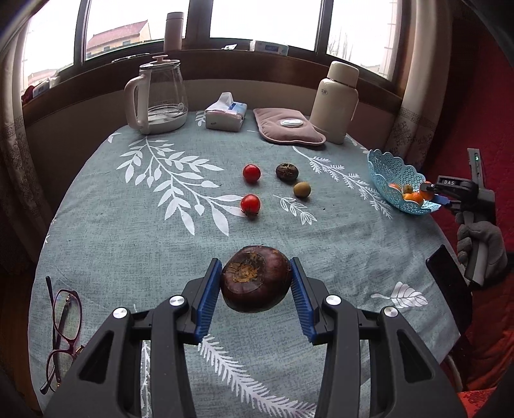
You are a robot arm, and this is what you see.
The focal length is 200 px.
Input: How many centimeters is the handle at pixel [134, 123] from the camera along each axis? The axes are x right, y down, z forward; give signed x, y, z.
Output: (-28.4, -20.8, 37.0)
